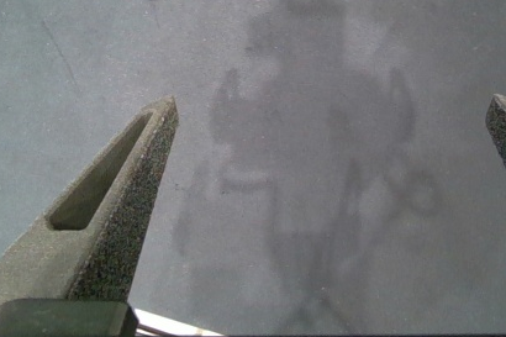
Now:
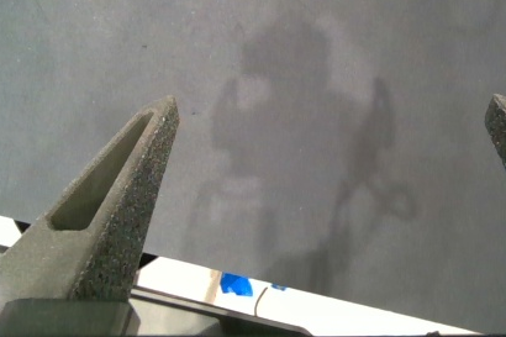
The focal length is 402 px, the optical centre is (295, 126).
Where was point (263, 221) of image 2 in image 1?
[283, 296]
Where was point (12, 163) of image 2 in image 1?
hidden
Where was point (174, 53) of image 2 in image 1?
[207, 133]
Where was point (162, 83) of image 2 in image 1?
[192, 161]
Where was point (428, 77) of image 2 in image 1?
[464, 173]
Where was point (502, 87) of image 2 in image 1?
out of view
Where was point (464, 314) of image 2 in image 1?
out of view
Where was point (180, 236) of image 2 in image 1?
[199, 304]
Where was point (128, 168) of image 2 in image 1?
on the gripper
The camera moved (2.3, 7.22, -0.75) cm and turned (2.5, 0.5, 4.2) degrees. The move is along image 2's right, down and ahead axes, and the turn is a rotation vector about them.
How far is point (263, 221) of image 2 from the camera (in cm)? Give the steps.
Match in image 1: (283, 296)
Lens distortion: small
Corrected for the turn = (283, 296) rotated by (-2.5, -0.5, -4.2) degrees = (293, 318)
Shift in y = 318 − 221 = 97 px
Pixels from centre = 318 − 126 = 192 px
Depth = (focal length × move down − pixels from centre × move ahead) / shift = (402 × 7.22 − 192 × (-0.75)) / 97 = (2902.44 − (-144)) / 97 = 3046.44 / 97 = 31.4 cm
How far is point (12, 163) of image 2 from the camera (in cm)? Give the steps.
Match in image 1: hidden, so can't triangulate
Depth by eye ≈ 29.5 cm
